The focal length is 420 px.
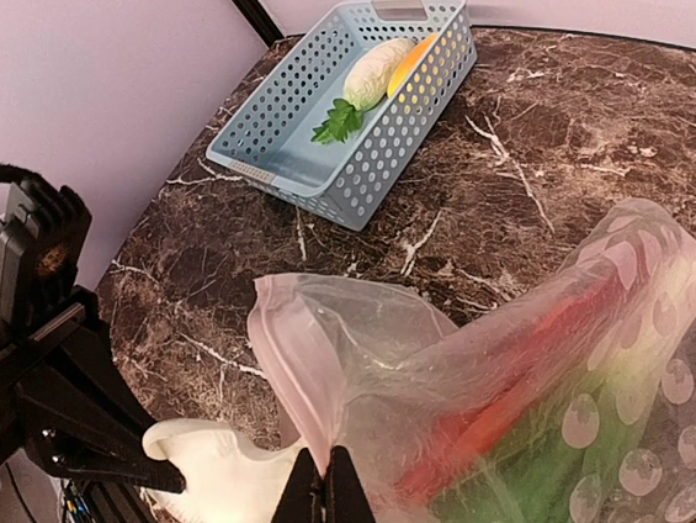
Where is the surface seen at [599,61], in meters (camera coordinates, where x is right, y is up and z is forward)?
(0.283, 0.218, 0.376)

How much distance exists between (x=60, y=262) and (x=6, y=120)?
0.562 metres

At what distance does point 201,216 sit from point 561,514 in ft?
1.728

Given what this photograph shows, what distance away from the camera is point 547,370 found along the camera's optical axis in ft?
0.762

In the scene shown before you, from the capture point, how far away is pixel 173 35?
2.043 feet

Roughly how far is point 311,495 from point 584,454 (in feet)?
0.735

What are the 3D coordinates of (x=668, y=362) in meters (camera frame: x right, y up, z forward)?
(0.214, -0.068, 0.221)

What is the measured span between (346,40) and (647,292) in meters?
0.494

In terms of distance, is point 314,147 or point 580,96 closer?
point 580,96

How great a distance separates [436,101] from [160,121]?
0.491 meters

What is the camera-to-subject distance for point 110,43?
0.544 metres

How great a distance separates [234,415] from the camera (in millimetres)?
375

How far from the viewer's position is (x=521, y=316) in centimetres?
24.0

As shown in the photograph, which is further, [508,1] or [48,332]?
[508,1]

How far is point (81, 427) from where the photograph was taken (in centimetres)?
13.3

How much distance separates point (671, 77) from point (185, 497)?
530 millimetres

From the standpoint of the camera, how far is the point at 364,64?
46.1 centimetres

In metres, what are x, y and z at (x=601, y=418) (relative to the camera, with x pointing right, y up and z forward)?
(0.161, -0.099, 0.221)

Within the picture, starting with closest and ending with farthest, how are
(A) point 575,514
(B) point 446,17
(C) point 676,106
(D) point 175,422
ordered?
(D) point 175,422
(A) point 575,514
(C) point 676,106
(B) point 446,17

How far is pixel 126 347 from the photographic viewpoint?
49.6cm

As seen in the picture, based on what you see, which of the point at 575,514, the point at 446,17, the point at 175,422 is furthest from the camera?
the point at 446,17

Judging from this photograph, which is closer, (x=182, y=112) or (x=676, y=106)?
(x=676, y=106)

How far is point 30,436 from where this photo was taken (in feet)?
0.449
